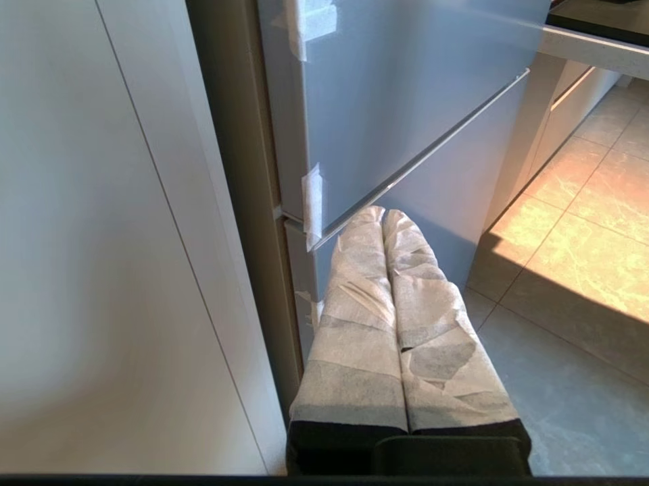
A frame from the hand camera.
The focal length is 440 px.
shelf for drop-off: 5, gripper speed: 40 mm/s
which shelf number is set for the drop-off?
shelf 5
What is the direct line distance between the tiled floor near (593, 283) and the spot at (338, 149)? Measure in inches. Just the number.
52.7
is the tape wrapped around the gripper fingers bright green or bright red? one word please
neither
The spot at (618, 248) — depth? Measure in inches. Just the number.
59.5
How far is the spot at (163, 302) from me, looking through this camera? Measure in inches. Just the number.
18.2
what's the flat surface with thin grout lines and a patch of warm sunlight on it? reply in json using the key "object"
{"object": "tiled floor"}
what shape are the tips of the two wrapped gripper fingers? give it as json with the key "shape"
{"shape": "rounded"}
From this vantage point, how far off is the tiled floor near (593, 283)? Measure in inches. Just the number.
55.6
